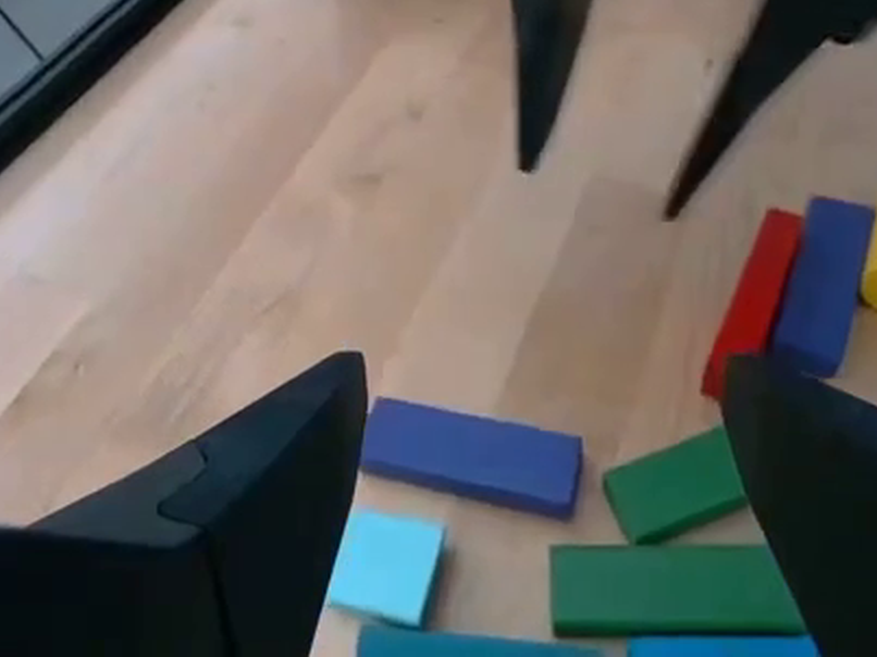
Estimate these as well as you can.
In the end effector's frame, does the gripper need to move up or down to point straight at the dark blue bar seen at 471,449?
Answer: Down.
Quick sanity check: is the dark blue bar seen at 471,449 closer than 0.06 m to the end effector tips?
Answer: Nope.
